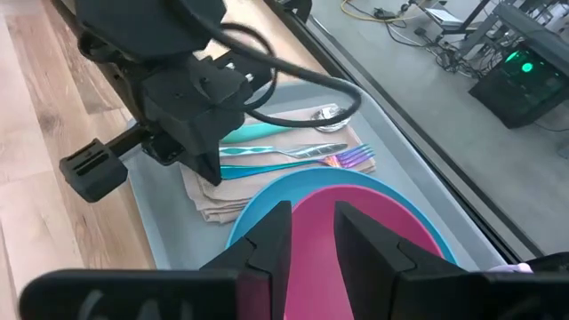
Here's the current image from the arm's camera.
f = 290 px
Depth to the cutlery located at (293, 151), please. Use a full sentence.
Along the camera's viewing axis, the cutlery located at (293, 151) is 36.9 centimeters out.

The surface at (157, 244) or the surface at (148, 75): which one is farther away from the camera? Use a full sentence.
For the surface at (157, 244) versus the surface at (148, 75), the deeper object is the surface at (157, 244).

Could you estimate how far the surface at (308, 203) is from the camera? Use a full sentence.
The estimated depth of the surface at (308, 203) from the camera is 23.9 centimeters.

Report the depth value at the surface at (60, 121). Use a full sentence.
The surface at (60, 121) appears at a camera distance of 30.4 centimeters.

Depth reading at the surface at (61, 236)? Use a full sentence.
The camera sees the surface at (61, 236) at a depth of 24.4 centimeters.

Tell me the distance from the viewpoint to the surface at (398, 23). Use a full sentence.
The z-distance from the camera to the surface at (398, 23) is 285.2 centimeters.

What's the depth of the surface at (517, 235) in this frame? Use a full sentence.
In camera coordinates, the surface at (517, 235) has a depth of 169.2 centimeters.

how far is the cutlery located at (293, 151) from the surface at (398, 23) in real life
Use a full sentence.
Between the surface at (398, 23) and the cutlery located at (293, 151), the distance is 303.8 centimeters.

